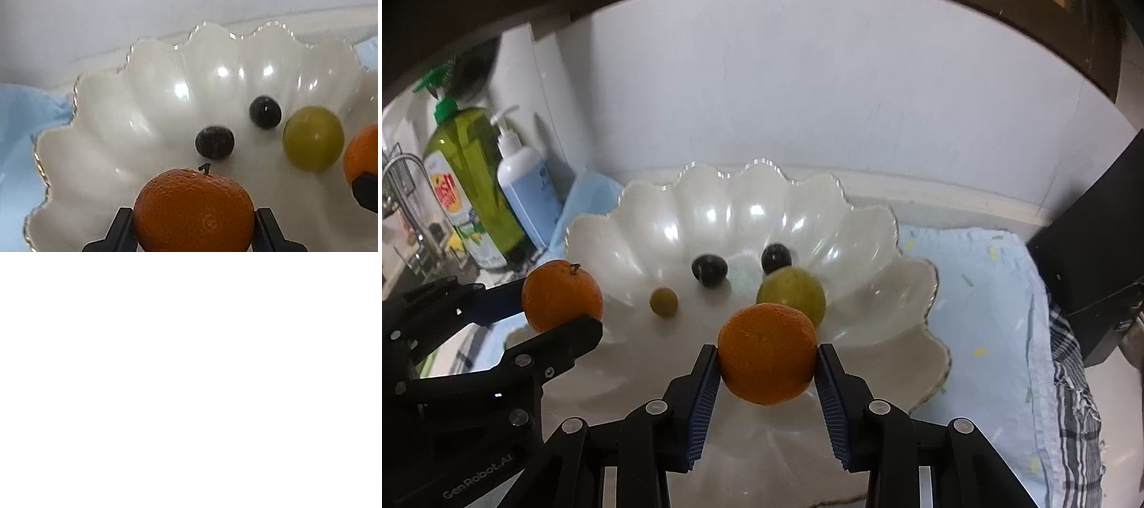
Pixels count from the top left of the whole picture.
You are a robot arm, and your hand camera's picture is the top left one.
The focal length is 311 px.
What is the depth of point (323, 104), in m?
0.258
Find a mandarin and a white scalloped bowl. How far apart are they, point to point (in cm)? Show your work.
Mandarin: at (195, 220), depth ≈ 10.1 cm
White scalloped bowl: at (107, 147), depth ≈ 22.5 cm
Offset across the image ≈ 6.8 cm
Depth offset = 22.5 - 10.1 = 12.4 cm
Straight-line distance = √(offset across the image² + depth offset²) = √(6.8² + 12.4²) = 14.1 cm
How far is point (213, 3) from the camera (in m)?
0.273
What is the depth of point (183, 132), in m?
0.260
